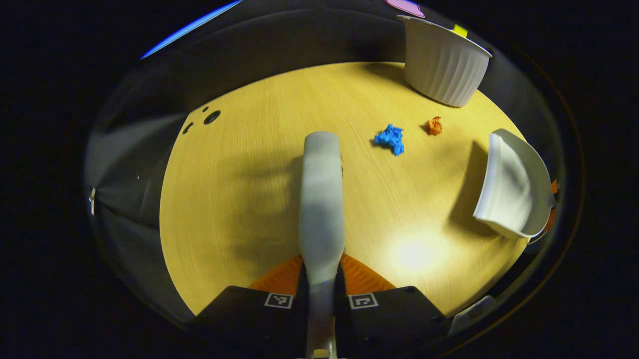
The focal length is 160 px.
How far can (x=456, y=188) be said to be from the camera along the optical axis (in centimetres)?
17.2

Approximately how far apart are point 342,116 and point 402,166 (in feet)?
0.439

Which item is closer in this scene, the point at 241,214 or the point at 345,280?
the point at 345,280

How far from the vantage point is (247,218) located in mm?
190

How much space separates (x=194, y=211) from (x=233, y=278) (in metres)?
0.139

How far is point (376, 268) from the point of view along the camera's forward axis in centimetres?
14.8

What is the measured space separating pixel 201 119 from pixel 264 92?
0.192m

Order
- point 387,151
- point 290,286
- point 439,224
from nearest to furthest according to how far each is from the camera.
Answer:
point 290,286 < point 439,224 < point 387,151

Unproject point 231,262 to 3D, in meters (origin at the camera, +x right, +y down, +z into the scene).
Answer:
(-0.117, 0.123, 0.166)

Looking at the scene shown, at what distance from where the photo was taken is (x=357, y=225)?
0.173 metres

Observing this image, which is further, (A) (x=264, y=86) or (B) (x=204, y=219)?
(A) (x=264, y=86)

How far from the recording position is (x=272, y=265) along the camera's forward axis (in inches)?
6.36

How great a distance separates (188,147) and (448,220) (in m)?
0.510

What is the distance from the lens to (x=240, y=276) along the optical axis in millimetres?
156

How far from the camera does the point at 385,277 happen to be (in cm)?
14.1

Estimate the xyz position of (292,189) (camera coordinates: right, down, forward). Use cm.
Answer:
(-3.3, 1.1, 20.1)

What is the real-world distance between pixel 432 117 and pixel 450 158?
0.348 feet

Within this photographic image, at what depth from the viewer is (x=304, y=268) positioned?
4.27 inches

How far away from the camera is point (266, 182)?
209mm

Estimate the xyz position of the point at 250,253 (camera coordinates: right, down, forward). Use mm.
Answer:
(-86, 102, 170)

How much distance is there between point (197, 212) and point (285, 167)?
0.560 ft

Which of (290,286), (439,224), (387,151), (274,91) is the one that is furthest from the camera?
(274,91)

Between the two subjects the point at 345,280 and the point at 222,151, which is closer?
the point at 345,280
